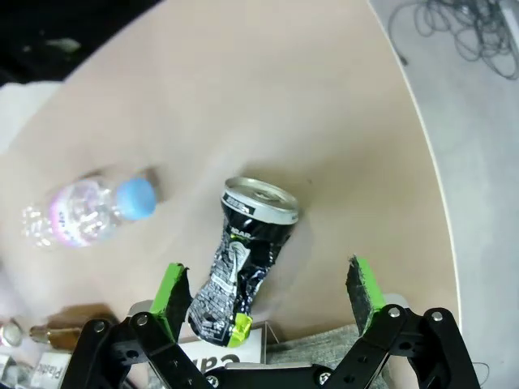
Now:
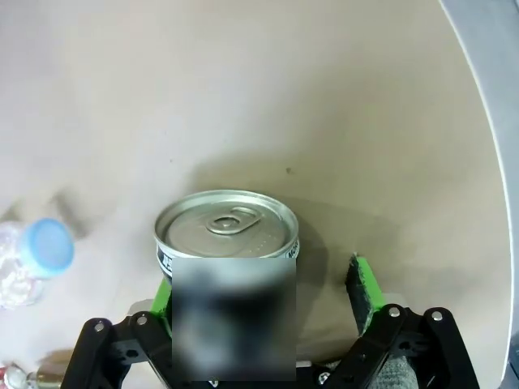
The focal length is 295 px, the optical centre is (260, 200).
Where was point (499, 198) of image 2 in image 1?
[442, 223]
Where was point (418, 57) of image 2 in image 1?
[392, 127]
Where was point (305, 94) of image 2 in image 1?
[326, 139]
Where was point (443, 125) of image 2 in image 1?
[404, 168]
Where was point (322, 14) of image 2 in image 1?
[343, 97]
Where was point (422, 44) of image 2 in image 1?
[396, 120]
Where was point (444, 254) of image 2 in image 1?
[401, 256]
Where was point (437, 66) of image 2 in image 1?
[403, 133]
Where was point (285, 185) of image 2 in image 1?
[306, 189]
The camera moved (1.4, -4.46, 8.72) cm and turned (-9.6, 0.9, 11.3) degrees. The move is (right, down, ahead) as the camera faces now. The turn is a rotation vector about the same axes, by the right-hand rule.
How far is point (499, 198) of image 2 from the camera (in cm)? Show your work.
Match in image 1: (442, 223)
Lens distortion: too large to triangulate
Depth ~ 12.3 cm
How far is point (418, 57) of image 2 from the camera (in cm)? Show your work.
Match in image 1: (392, 127)
Lens distortion: too large to triangulate
Depth ~ 9.9 cm
